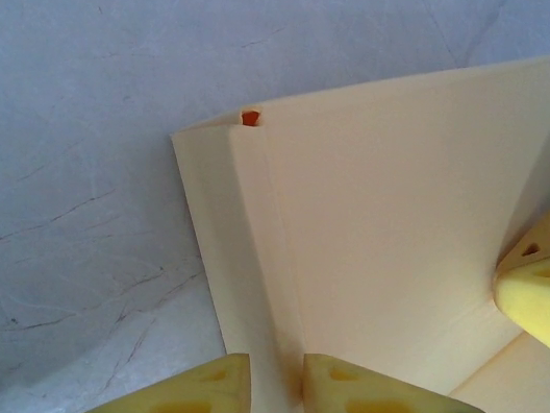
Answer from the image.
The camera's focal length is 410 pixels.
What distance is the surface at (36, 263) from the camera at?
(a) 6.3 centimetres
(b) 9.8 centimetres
(b)
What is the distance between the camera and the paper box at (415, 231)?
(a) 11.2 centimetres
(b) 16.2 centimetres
(a)
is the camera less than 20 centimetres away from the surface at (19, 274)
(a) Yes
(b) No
(a)
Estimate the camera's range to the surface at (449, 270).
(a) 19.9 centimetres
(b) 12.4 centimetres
(b)
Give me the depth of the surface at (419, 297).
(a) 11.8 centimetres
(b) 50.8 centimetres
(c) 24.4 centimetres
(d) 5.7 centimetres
(a)
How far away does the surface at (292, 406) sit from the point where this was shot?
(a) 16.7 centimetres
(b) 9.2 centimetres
(b)
